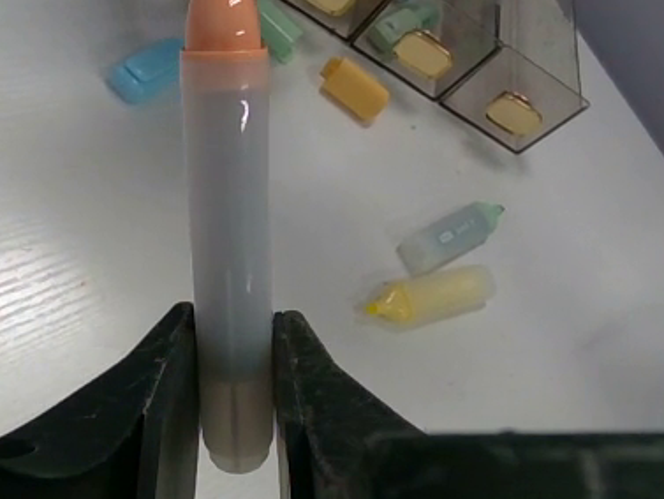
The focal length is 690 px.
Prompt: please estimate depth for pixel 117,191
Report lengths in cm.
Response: 32.4

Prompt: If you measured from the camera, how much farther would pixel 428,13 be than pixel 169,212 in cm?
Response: 11.1

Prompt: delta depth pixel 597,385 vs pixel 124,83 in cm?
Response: 12.6

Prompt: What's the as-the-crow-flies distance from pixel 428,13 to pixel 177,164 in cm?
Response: 20.3

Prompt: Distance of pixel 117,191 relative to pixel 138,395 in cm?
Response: 24.9

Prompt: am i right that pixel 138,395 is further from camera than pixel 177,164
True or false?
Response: False

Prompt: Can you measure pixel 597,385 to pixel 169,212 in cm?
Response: 30.5

